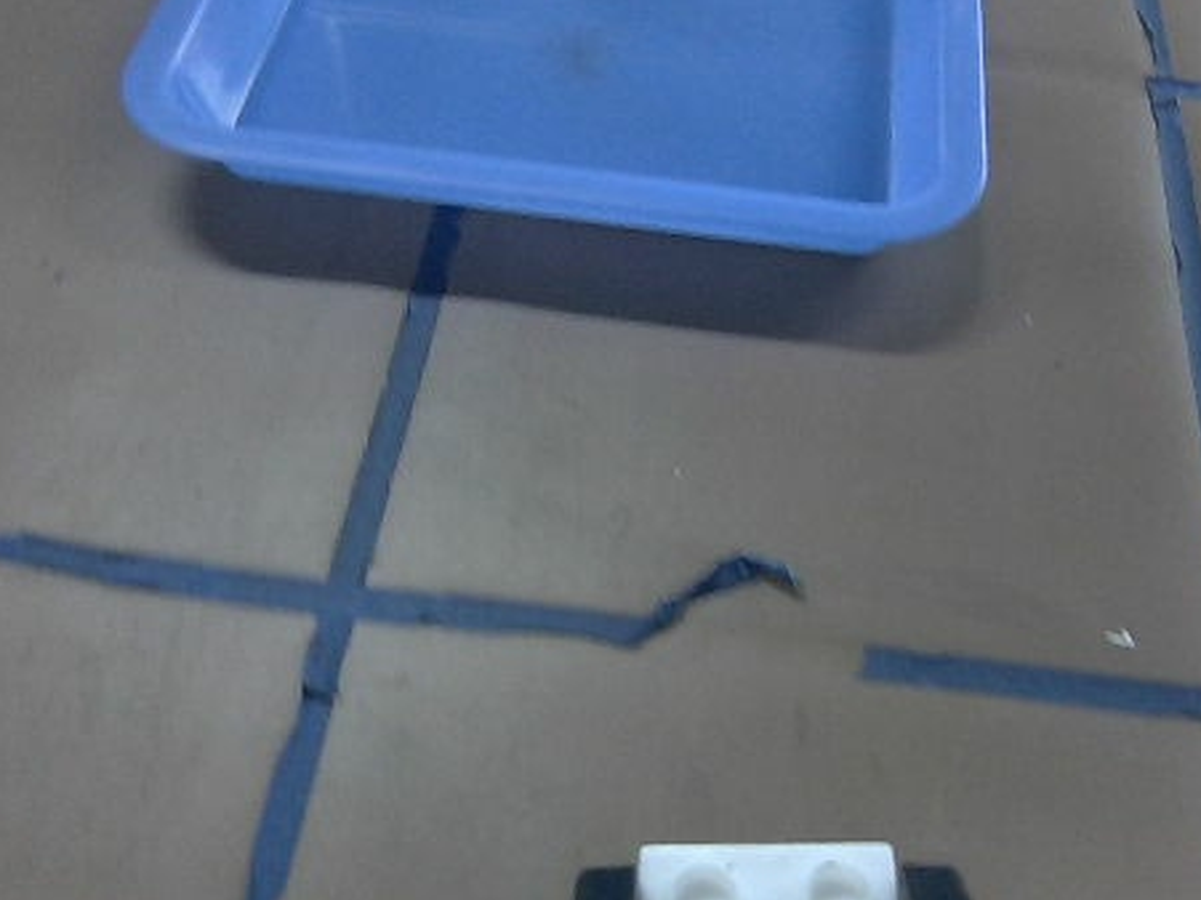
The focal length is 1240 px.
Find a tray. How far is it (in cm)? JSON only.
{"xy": [738, 59], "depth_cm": 44.2}
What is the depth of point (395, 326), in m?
0.368
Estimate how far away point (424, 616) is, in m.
0.318
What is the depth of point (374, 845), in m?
0.286
